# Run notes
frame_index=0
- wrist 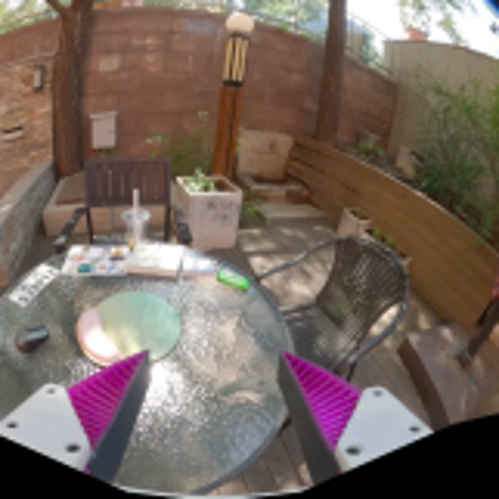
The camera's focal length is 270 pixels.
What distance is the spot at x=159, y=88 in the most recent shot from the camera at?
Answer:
Around 2.85 meters
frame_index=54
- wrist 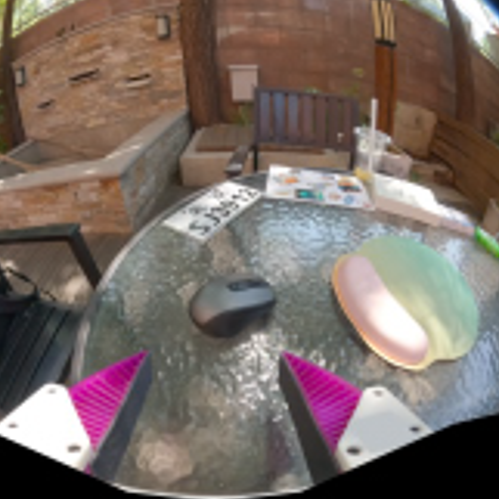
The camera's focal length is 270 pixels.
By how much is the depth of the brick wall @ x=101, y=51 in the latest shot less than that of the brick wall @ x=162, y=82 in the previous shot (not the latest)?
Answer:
0.64 meters
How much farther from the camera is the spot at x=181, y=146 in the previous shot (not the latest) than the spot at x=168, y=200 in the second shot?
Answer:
1.23 meters
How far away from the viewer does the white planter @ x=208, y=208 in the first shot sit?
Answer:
Around 2.02 meters
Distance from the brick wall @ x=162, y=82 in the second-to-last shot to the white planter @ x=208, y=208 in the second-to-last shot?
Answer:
Around 2.12 meters
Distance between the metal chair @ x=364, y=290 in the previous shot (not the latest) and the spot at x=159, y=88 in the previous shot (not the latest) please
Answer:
Around 3.24 meters
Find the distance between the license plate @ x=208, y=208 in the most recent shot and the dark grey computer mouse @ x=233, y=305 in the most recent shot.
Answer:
Around 0.23 meters
